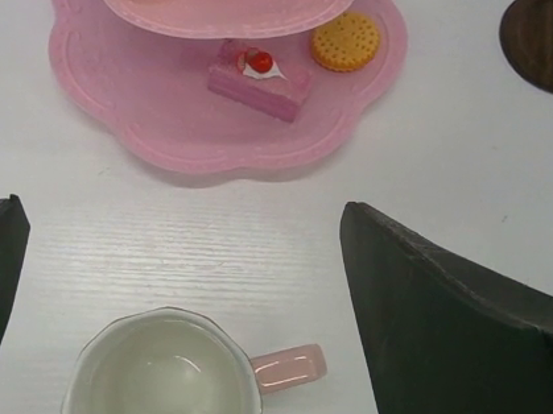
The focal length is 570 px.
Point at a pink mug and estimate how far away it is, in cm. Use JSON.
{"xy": [164, 392], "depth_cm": 32.6}
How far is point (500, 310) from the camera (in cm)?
7.9
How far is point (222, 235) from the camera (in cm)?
37.8
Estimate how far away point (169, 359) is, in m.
0.33
